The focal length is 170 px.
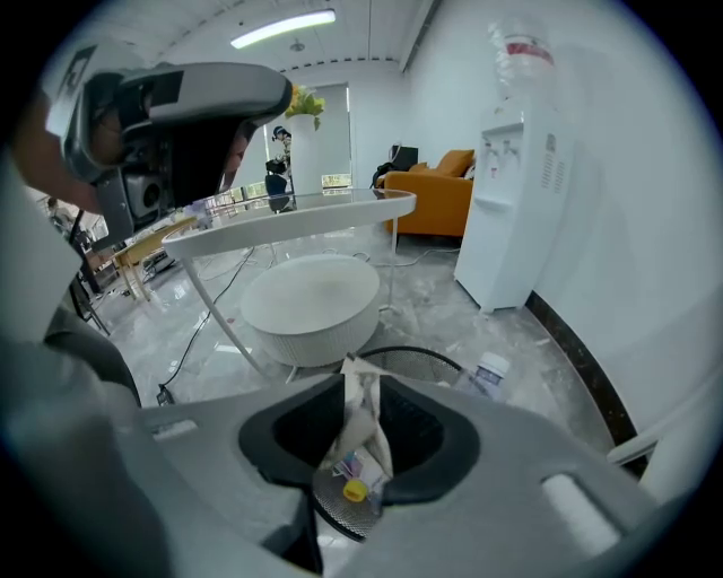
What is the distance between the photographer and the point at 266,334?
380 millimetres

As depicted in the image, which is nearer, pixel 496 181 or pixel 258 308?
pixel 258 308

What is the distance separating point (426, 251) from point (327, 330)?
111.8cm

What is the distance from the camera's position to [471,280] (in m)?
0.740

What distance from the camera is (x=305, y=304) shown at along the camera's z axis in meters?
0.454

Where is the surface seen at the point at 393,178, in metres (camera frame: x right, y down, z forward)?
(0.197, -0.706, 0.963)

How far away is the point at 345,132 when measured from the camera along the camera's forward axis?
8.589ft

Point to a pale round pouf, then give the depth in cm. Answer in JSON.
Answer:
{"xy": [312, 299], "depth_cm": 46.9}

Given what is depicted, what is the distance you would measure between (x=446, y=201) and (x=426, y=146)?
5.356ft

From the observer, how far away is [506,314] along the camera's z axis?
652mm

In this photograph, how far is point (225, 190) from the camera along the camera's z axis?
11.4 cm

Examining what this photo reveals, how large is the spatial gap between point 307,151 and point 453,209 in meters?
1.030

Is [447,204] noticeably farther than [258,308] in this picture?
Yes

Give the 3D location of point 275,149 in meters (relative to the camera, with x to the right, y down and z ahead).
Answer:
(-1.831, -2.932, 2.720)

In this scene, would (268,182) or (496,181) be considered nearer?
(496,181)

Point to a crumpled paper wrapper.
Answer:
[363,416]

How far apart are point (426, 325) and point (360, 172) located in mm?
3458

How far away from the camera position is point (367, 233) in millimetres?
1692

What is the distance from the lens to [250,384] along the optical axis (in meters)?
0.442
